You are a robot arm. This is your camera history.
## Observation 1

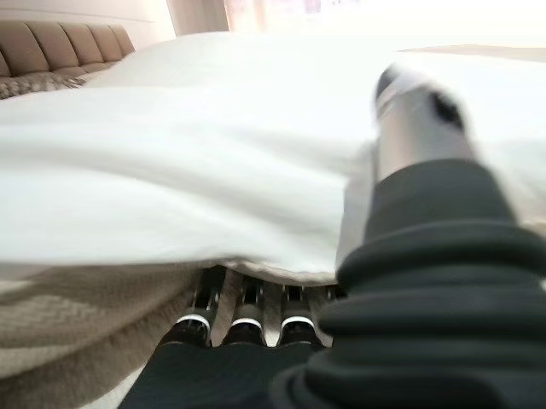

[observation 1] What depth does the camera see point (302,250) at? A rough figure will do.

~91 mm

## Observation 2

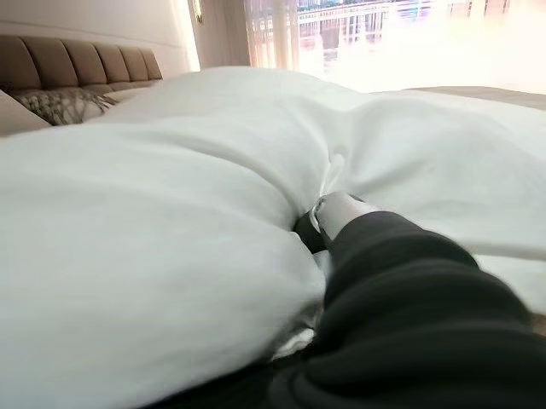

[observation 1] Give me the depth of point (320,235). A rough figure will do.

~91 mm

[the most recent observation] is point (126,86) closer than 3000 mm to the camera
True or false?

true

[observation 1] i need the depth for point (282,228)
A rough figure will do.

~91 mm

